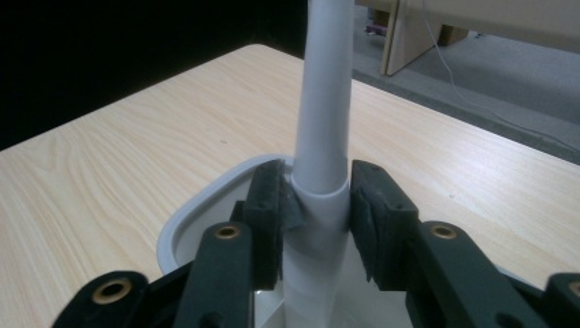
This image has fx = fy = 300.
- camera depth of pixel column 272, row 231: 75 mm.
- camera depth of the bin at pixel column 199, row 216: 135 mm.
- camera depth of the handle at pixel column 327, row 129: 80 mm.
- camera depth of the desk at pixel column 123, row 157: 329 mm.
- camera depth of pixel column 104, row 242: 252 mm.
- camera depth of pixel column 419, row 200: 272 mm.
